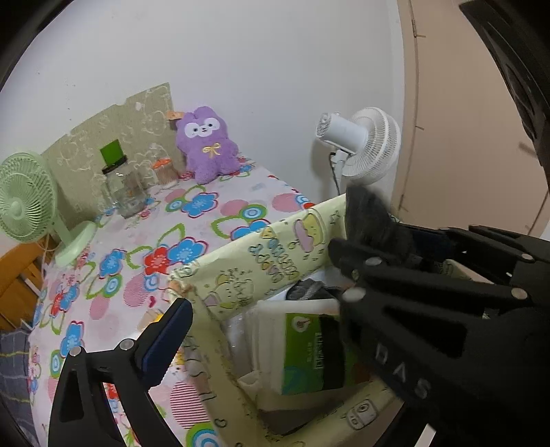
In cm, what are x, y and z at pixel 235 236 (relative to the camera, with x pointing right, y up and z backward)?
(-6.4, 0.5, -32.3)

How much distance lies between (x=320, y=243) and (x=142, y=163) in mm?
554

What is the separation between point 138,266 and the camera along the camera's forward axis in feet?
0.98

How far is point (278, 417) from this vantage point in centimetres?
12.4

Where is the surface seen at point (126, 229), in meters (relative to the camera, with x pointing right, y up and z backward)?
(-0.339, 0.025, -0.389)

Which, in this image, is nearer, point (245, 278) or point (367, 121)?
point (245, 278)

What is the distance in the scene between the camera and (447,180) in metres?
0.74

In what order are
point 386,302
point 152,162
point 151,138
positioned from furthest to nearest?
point 152,162 > point 151,138 > point 386,302

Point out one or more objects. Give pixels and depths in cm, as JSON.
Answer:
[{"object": "green tissue pack", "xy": [313, 351], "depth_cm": 12.0}, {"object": "grey cloth", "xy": [306, 289], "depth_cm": 18.8}, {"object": "yellow fabric bin", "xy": [241, 271], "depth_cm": 17.7}]

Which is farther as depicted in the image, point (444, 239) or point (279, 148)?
point (279, 148)

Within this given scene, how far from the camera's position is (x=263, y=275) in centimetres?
19.1

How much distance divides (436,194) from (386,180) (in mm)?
313

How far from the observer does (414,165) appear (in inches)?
35.73

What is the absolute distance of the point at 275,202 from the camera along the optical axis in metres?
0.38

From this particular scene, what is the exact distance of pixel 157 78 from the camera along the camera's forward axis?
1.205ft

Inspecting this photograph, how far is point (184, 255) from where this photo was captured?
1.001ft

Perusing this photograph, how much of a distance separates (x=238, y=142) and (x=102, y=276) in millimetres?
528

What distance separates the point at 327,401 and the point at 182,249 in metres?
0.29
